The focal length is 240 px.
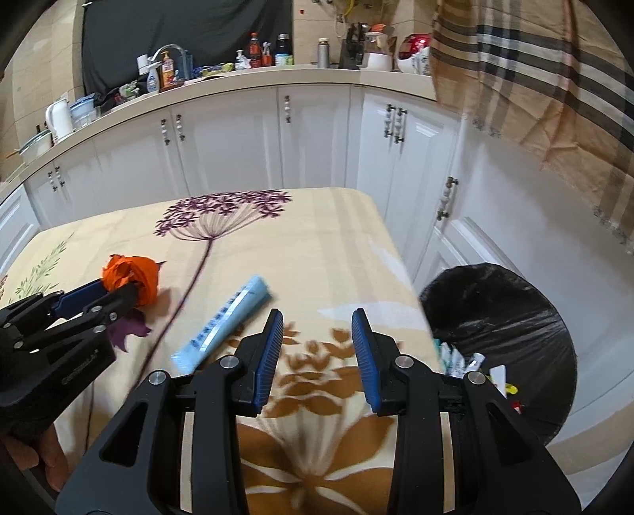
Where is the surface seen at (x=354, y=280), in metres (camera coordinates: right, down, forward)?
(0.028, 0.019, 0.189)

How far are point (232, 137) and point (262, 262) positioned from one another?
0.871m

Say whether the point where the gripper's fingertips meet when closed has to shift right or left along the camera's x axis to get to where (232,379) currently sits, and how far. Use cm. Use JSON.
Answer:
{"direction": "left", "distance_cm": 3.0}

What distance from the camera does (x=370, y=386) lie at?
7.5 cm

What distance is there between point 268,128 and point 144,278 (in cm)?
90.3

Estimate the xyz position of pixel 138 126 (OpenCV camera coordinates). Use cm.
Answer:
(-73.7, -53.1, 69.6)

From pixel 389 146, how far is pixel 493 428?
84.6 cm

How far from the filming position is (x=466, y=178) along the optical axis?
0.451 metres

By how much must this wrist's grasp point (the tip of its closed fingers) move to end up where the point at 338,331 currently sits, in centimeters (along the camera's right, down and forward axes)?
(1.3, 1.4, 2.6)

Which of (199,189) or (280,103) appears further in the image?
(199,189)

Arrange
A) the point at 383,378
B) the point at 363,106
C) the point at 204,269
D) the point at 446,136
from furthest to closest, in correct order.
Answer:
the point at 363,106 > the point at 446,136 > the point at 204,269 > the point at 383,378

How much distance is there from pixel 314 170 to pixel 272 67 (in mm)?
762

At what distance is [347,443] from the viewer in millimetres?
102

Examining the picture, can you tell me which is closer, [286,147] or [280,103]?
[280,103]

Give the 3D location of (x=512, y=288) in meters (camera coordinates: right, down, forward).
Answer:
(0.295, 0.051, 0.283)

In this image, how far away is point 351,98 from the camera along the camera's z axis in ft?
2.789

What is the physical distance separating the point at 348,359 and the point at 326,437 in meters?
0.051

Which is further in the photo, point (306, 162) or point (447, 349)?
point (306, 162)

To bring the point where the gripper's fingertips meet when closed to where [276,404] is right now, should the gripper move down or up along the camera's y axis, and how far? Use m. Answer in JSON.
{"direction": "down", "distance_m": 0.048}

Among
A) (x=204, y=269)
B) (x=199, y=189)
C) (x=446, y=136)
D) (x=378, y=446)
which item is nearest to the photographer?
(x=378, y=446)

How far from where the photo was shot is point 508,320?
285mm

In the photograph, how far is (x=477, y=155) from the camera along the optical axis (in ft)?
1.306

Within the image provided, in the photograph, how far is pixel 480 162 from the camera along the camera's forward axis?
39.7 centimetres

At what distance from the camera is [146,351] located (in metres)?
0.137

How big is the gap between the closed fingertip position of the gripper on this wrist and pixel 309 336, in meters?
0.030

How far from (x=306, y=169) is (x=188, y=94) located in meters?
0.615

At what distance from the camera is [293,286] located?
0.609 feet
